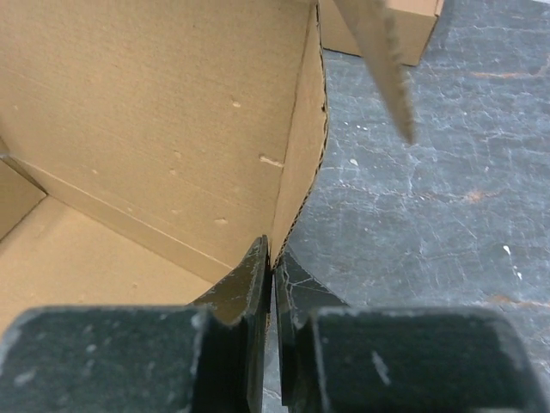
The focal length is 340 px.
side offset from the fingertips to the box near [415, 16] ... 15.1cm to the right
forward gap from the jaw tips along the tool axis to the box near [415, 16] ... 29.6cm
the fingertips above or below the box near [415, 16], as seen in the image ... below
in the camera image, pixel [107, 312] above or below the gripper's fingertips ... below
